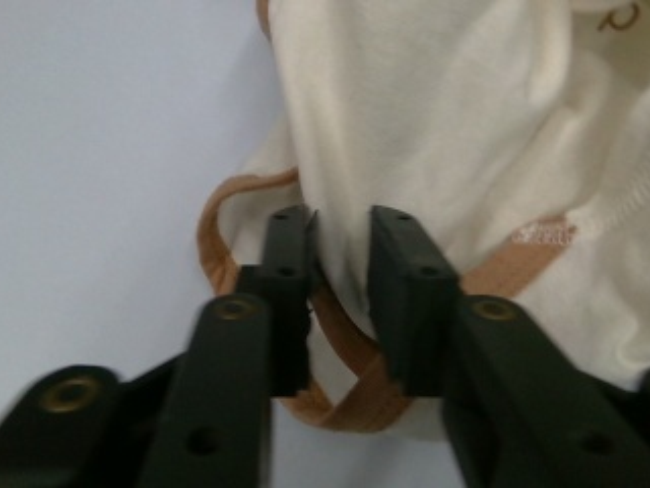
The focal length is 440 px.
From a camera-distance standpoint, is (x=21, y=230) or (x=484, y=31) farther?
(x=21, y=230)

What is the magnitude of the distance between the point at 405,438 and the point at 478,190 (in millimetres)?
67

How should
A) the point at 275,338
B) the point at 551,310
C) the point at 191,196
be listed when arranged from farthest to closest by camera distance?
the point at 191,196 → the point at 551,310 → the point at 275,338

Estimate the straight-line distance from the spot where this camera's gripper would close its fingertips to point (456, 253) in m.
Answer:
0.028

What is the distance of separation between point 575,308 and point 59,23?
19.7 centimetres

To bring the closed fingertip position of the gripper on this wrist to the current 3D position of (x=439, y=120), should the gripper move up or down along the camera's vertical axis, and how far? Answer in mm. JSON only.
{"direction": "up", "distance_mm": 34}

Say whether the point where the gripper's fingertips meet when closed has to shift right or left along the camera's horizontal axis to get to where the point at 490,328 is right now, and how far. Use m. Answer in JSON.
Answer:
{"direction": "right", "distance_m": 0.019}

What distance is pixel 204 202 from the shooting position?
13.8 centimetres

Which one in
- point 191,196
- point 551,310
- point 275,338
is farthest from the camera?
point 191,196

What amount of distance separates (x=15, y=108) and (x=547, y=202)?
0.594 feet

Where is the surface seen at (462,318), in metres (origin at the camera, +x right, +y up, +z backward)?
(0.022, -0.012, -0.071)

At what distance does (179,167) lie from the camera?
144mm

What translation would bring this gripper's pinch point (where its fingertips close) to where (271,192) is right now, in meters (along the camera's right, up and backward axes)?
(-0.021, 0.017, -0.014)

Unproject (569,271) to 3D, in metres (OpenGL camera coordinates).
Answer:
(0.060, -0.007, -0.110)

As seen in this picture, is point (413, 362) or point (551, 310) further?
point (551, 310)

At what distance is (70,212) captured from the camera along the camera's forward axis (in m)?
0.146

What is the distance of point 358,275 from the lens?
0.355ft

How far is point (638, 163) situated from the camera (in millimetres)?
112

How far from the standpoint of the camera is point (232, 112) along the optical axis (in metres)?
0.145

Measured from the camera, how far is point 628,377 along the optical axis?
4.05 inches

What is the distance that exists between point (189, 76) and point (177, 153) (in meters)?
0.029

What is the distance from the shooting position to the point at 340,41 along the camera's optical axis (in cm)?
11.2

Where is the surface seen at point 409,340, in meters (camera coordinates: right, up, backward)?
(0.015, -0.017, -0.078)

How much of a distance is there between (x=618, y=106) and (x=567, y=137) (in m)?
0.018

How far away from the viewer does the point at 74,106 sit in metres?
0.155

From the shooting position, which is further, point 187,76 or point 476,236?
point 187,76
